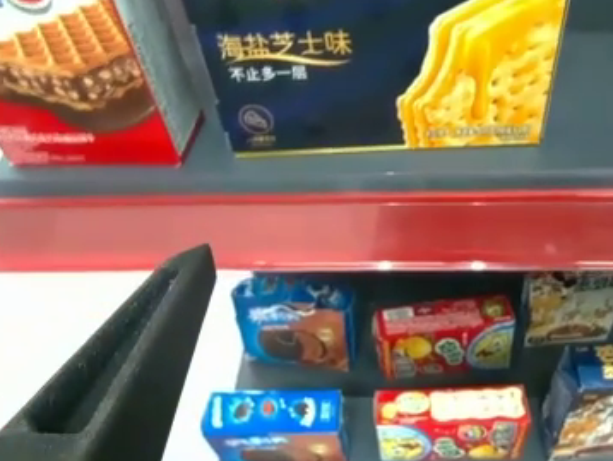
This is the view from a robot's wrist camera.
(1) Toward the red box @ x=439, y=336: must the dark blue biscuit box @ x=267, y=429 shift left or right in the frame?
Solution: right
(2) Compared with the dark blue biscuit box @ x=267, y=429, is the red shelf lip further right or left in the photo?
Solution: right
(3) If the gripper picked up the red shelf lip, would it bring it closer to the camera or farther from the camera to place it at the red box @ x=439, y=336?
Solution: farther
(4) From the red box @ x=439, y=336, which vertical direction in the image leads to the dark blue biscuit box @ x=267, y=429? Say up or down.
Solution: down
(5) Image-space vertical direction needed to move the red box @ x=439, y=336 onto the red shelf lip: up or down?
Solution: up
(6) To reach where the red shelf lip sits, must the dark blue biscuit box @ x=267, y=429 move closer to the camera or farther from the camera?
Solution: closer
